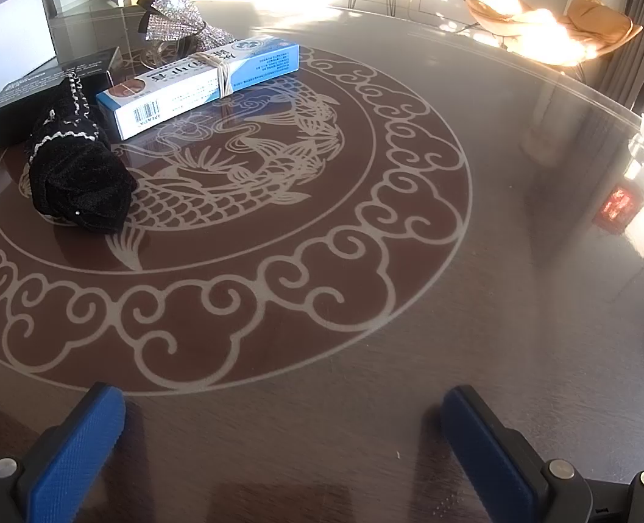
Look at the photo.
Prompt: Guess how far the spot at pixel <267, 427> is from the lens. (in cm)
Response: 10.3 centimetres

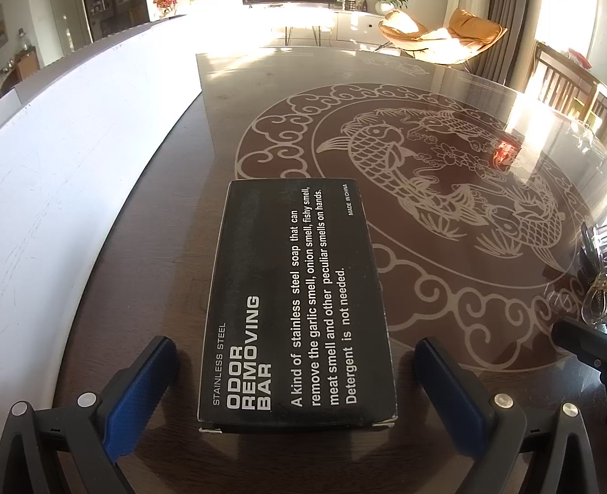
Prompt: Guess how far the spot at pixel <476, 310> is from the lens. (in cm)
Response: 11.6 centimetres

